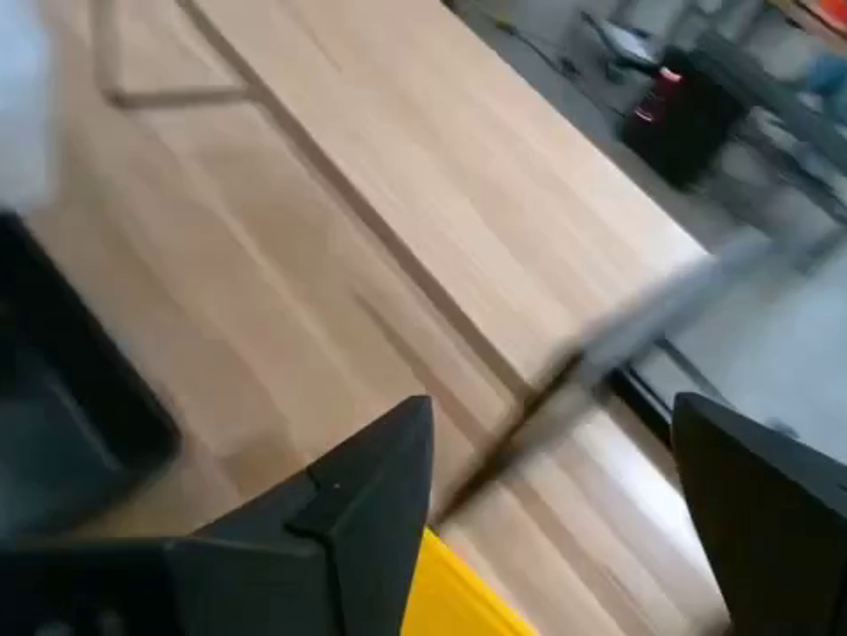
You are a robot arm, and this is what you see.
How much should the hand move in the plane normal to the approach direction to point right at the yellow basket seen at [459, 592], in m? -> left by 0.032 metres, down by 0.158 metres
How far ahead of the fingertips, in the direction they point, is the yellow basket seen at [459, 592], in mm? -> 109 millimetres
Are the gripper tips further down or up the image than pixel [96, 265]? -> down
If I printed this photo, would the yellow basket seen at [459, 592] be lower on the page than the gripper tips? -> yes
